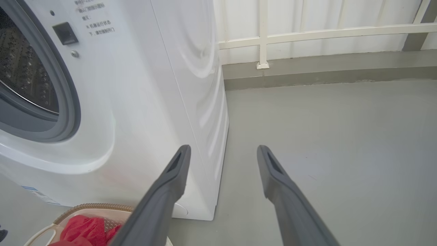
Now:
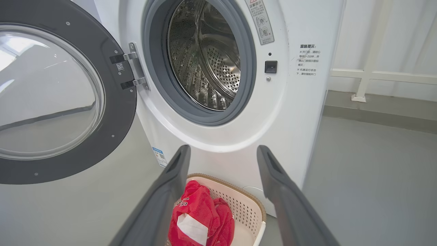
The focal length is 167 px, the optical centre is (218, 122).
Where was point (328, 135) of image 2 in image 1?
[242, 107]
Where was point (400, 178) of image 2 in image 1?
[306, 132]
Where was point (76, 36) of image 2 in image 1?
out of view
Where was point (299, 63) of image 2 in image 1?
[82, 15]
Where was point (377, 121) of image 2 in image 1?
[281, 84]
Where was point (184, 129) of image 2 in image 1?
[37, 153]
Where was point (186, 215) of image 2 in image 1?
out of view
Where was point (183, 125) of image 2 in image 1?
[33, 148]
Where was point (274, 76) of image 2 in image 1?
[79, 48]
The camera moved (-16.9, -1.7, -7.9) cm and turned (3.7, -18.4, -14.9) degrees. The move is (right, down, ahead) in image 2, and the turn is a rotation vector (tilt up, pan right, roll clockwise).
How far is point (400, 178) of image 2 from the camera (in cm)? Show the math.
Same point in image 1: (306, 132)
Lens distortion: too large to triangulate
Depth by eye ≈ 55.6 cm
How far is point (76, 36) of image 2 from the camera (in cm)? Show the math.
Same point in image 1: out of view, so can't triangulate
Depth by eye ≈ 36.6 cm
